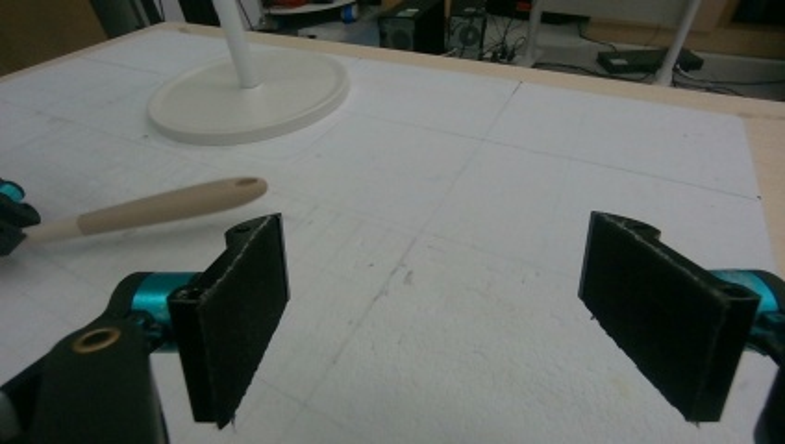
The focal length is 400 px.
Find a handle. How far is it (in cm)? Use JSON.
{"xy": [167, 209], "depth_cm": 25.0}
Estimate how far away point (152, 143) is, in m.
0.371
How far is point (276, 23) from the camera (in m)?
2.755
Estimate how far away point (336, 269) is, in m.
0.244
